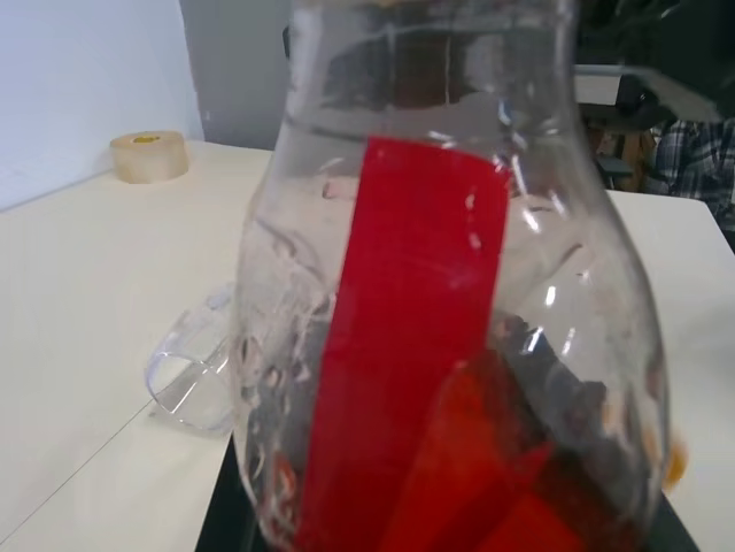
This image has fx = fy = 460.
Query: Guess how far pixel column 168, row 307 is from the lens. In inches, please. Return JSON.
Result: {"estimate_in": 15.4}
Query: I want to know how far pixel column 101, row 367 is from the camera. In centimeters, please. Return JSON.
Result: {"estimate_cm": 32.5}
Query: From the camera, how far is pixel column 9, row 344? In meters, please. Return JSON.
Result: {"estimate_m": 0.349}
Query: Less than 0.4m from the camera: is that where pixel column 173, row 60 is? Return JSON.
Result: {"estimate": false}
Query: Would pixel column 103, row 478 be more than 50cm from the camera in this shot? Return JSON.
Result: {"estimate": false}
